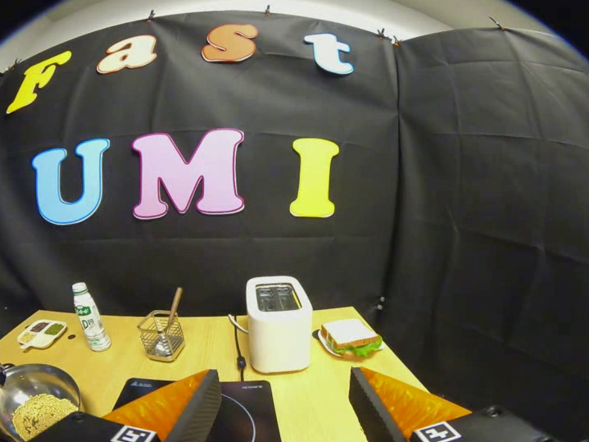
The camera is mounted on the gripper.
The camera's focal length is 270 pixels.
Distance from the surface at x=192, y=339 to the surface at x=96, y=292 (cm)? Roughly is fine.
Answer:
48
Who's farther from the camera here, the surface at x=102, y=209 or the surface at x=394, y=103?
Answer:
surface at x=394, y=103
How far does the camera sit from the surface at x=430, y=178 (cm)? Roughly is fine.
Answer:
92
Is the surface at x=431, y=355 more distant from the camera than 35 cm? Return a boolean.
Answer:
True
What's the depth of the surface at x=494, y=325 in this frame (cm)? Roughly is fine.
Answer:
61
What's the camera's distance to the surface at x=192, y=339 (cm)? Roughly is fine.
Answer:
58
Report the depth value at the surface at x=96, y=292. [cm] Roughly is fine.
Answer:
72
